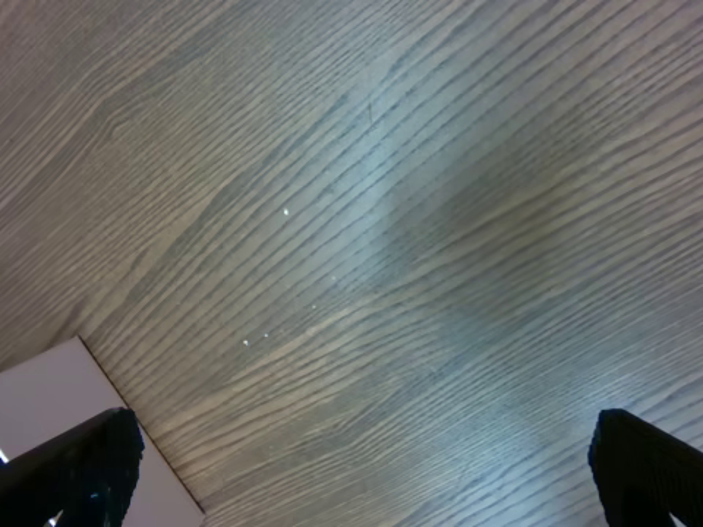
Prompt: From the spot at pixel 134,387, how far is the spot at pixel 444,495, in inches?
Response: approx 10.4in

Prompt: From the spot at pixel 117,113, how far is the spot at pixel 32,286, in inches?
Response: approx 6.4in

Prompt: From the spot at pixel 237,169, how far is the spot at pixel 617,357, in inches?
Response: approx 11.5in

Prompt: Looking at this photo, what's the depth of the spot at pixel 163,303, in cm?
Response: Maybe 37.2cm.

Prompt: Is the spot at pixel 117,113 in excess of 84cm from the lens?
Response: no

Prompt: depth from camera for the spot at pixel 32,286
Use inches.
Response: Around 15.4in.

